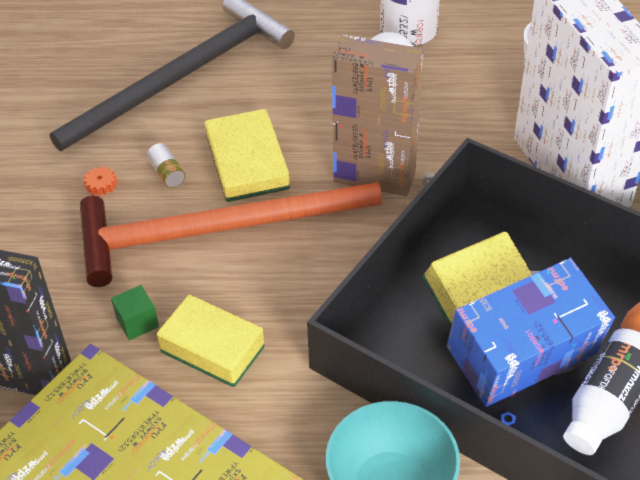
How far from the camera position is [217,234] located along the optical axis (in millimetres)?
1222

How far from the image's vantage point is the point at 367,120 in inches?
46.63

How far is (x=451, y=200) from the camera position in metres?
1.236

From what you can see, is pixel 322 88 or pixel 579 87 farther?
pixel 322 88

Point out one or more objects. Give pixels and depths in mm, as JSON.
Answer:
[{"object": "box", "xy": [375, 113], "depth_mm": 1174}, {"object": "bottle", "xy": [606, 393], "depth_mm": 979}]

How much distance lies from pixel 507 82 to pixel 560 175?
20.3 cm

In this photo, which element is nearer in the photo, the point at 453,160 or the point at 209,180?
the point at 453,160

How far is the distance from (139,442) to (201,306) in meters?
0.177

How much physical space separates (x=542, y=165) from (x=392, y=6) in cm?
29.1

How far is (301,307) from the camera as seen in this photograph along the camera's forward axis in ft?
3.780

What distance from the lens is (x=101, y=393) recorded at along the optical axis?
1.019 metres

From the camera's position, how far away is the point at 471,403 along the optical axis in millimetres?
1067

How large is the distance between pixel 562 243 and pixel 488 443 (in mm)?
291

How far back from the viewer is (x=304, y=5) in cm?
149.0

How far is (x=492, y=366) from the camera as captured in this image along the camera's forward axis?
98.5 centimetres

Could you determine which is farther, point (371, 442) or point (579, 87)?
point (579, 87)

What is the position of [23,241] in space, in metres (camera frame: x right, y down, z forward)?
(-0.323, 0.002, 1.221)

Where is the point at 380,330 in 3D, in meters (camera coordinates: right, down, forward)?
(0.061, 0.091, 1.127)
